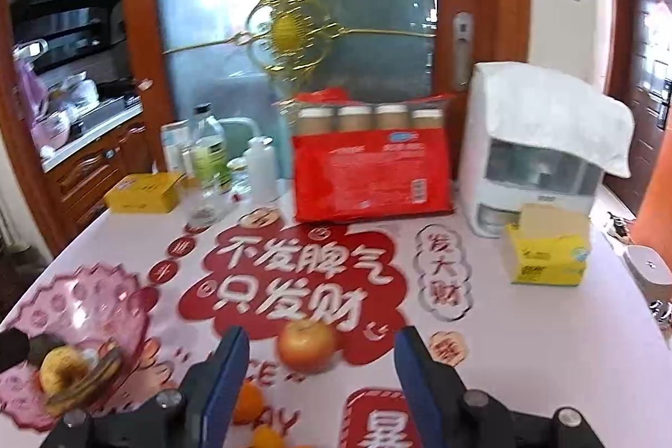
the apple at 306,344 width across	61 millimeters
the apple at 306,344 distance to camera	337 millimeters
